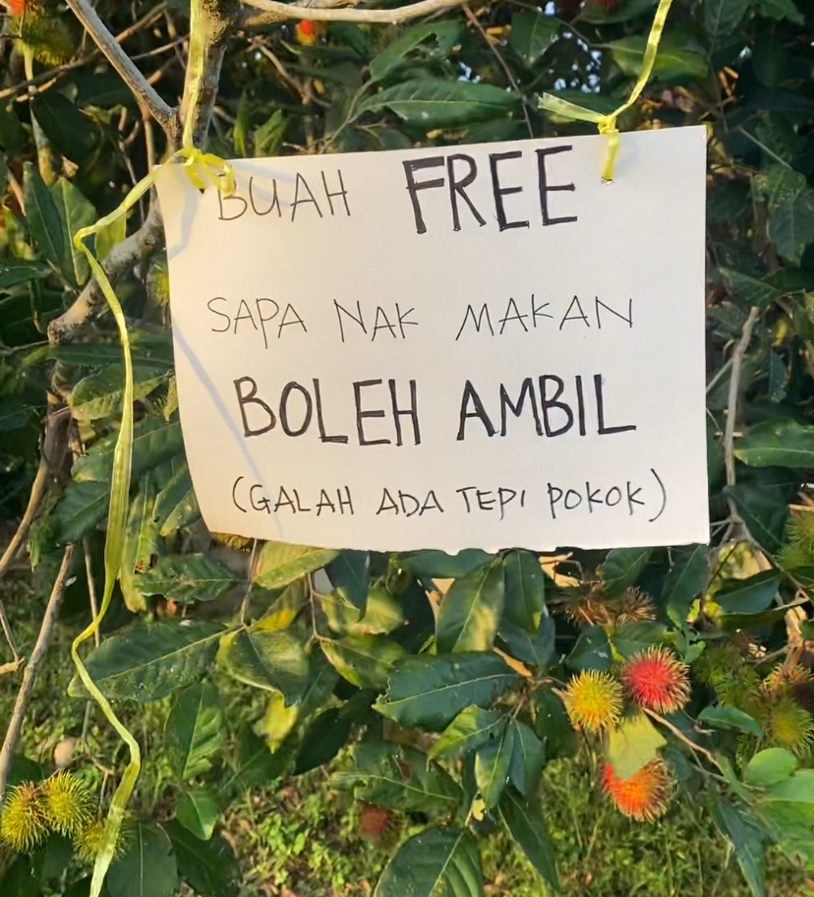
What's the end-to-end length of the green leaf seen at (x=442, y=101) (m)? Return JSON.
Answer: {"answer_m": 0.100}
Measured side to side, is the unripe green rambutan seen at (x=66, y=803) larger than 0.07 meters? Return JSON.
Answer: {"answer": false}
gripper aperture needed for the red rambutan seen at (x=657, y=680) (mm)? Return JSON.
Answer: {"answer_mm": 45}
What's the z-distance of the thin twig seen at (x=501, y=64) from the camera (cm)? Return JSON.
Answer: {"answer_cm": 84.4}
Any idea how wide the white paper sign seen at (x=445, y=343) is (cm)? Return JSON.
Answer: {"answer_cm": 29.6}
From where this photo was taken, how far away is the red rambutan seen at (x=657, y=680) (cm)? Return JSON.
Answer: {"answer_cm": 67.9}
